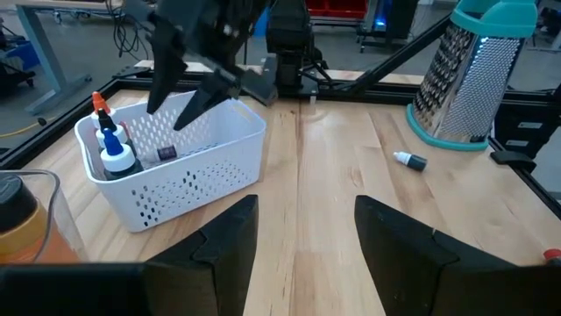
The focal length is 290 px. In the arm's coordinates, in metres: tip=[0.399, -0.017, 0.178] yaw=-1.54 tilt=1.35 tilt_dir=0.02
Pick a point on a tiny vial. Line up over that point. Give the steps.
Tiny vial: at (166, 151)
Where the gripper would land: below the image
Error right in the image ≈ -0.172 m
Error up in the image ≈ 0.266 m
Image right, in the arm's axes = (cos(yaw), sin(yaw)) = (cos(-1.54), sin(-1.54)) = (0.031, -1.000)
Image up, in the arm's axes = (-sin(yaw), cos(yaw)) = (1.000, 0.031)
Move = error right · image right + error up · image up = -0.172 · (0.031, -1.000) + 0.266 · (1.000, 0.031) = (0.261, 0.180) m
New position = tip + move = (0.399, -0.017) + (0.261, 0.180) = (0.660, 0.163) m
Distance to move = √(0.261² + 0.180²) = 0.317 m
Lined up before moving (within 0.02 m)? 0.317 ≥ 0.02, so no
